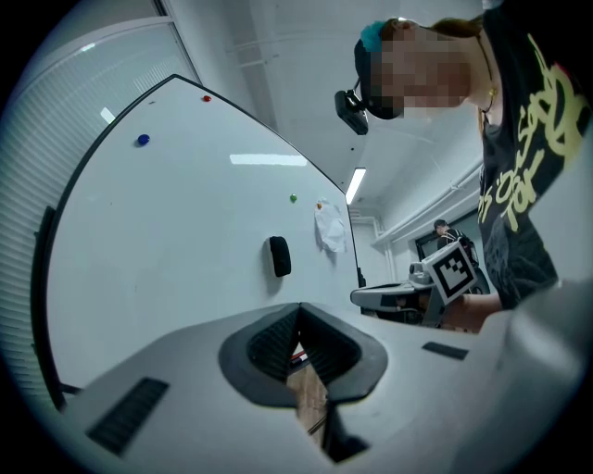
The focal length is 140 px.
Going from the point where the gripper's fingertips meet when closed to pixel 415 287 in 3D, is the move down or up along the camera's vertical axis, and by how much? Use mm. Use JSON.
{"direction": "down", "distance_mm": 24}

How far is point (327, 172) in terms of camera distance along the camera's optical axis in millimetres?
3419

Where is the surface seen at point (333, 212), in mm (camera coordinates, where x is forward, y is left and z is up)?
(768, -196, 124)

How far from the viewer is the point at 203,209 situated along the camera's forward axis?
0.957 feet

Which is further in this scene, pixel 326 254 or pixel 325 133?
pixel 325 133

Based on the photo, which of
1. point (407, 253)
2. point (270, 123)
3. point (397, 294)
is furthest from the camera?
point (407, 253)

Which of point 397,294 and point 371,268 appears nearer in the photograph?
point 397,294

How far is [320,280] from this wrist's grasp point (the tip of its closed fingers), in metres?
0.46

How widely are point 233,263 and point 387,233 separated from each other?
3933 mm

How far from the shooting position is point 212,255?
283 millimetres

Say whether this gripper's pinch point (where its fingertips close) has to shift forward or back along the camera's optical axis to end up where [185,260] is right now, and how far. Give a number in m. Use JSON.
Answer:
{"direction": "forward", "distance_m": 0.129}

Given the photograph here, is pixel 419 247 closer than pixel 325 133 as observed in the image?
No

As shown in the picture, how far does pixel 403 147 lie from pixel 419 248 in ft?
7.81

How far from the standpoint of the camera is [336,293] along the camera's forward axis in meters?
0.61

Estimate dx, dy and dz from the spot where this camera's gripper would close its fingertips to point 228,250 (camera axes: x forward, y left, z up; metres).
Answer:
(0.205, 0.177, 0.015)

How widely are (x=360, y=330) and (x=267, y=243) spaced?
365mm

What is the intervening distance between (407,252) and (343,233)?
11.161 feet

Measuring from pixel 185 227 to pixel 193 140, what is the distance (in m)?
0.26

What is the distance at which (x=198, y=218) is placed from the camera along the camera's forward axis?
27.9 cm

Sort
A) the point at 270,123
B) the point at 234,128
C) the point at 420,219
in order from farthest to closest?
the point at 420,219 > the point at 270,123 > the point at 234,128

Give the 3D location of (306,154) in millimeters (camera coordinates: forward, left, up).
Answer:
(2936, -180, 1845)

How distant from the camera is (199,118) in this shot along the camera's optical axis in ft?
1.04

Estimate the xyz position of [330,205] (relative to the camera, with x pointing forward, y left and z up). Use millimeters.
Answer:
(774, -182, 163)

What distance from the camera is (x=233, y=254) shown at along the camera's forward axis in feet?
1.06

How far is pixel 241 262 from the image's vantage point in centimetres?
33.0

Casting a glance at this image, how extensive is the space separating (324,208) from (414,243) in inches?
139.05

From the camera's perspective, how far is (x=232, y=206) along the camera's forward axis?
0.35 meters
